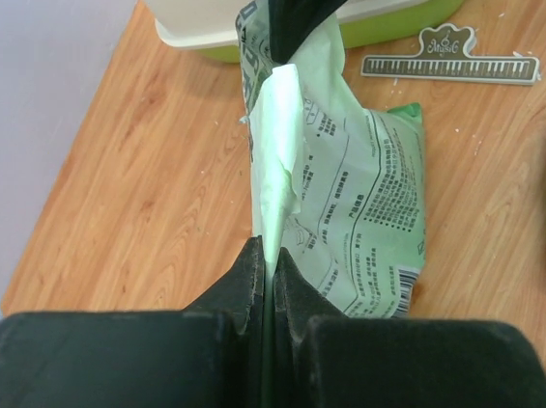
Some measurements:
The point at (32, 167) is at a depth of 0.605 meters.
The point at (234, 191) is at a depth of 0.435 meters.
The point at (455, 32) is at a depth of 0.331 meters.
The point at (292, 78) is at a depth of 0.117 meters.
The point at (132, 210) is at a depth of 0.520 meters.
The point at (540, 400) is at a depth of 0.030 meters.
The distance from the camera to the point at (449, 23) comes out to 0.332 meters.
